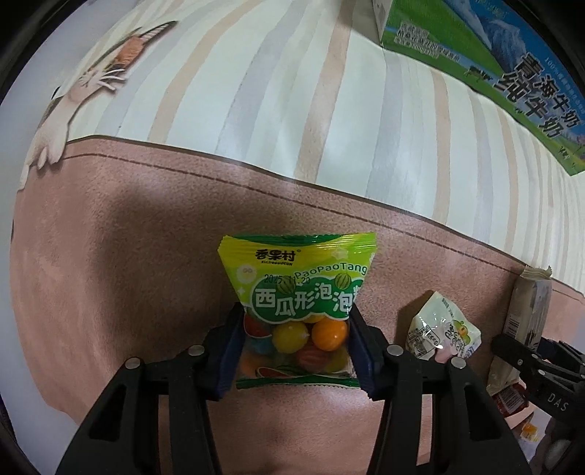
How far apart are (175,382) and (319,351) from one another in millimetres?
57

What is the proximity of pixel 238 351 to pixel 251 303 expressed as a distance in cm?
2.1

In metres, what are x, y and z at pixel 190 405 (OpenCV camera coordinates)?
(-0.028, 0.044, 0.045)

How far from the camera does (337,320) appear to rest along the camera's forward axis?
0.085 m

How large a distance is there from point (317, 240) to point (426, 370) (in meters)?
0.064

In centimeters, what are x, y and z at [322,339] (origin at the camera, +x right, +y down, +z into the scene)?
(1.1, 3.8, 8.3)

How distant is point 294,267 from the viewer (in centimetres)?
8.2

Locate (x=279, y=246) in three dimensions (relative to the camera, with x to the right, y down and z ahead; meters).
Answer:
(-0.005, 0.001, 0.083)

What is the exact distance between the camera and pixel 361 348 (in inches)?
2.91

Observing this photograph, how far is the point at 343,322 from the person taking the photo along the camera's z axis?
0.284ft

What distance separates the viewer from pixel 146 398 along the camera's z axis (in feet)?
0.161

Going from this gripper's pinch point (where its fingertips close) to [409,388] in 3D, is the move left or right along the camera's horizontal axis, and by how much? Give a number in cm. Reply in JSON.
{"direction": "right", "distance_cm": 3.4}

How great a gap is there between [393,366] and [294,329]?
4.1 cm

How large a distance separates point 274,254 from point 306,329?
3.3 centimetres

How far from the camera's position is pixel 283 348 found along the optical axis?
0.280ft

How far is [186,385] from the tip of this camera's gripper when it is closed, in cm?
8.5

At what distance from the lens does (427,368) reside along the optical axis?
0.061 metres

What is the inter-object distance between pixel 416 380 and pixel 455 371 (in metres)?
0.018

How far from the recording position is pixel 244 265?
3.26 inches

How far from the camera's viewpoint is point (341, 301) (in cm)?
8.4

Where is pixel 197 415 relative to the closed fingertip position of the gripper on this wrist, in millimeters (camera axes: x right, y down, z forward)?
(-25, 10, -88)
